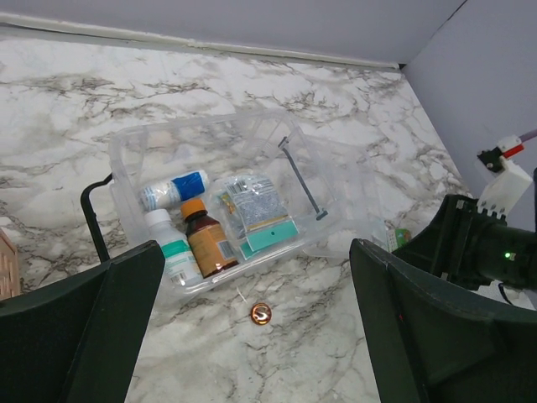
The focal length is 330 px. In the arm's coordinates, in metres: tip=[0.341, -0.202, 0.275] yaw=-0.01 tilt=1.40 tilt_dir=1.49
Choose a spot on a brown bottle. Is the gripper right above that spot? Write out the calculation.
Brown bottle: at (209, 243)
Going straight down, the gripper lands at: (170, 330)
Offset right in the image ~ 0.023 m
Offset up in the image ~ 0.087 m
Image right, in the arm's axes = (cos(yaw), sin(yaw)) = (cos(-0.01), sin(-0.01)) = (1.000, -0.010)
Image up, in the arm's axes = (-sin(yaw), cos(yaw)) = (0.010, 1.000)
Move = offset right * image right + offset up * image up = 0.023 * (1.000, -0.010) + 0.087 * (0.010, 1.000) = (0.024, 0.087) m
Goal = tip + move = (0.341, -0.202) + (0.024, 0.087) = (0.365, -0.115) m
Length of the move = sqrt(0.024**2 + 0.087**2) = 0.090 m
Lined up (within 0.02 m)? 0.090 >= 0.02, so no
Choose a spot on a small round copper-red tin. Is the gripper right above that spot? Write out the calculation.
Small round copper-red tin: at (261, 314)
Going straight down, the gripper lands at: (170, 330)
Offset right in the image ~ 0.105 m
Offset up in the image ~ 0.023 m
Image right, in the arm's axes = (cos(yaw), sin(yaw)) = (cos(-0.01), sin(-0.01)) = (1.000, -0.010)
Image up, in the arm's axes = (-sin(yaw), cos(yaw)) = (0.010, 1.000)
Move = offset right * image right + offset up * image up = 0.105 * (1.000, -0.010) + 0.023 * (0.010, 1.000) = (0.105, 0.022) m
Goal = tip + move = (0.341, -0.202) + (0.105, 0.022) = (0.446, -0.180) m
Length of the move = sqrt(0.105**2 + 0.022**2) = 0.107 m
Lined up (within 0.02 m)? 0.107 >= 0.02, so no
